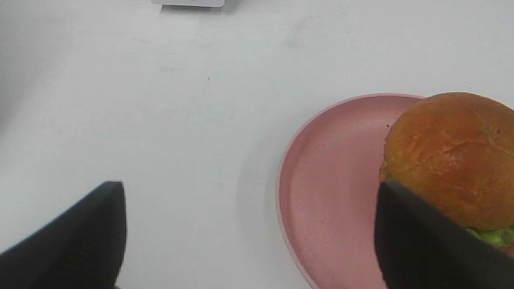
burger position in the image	x=458, y=158
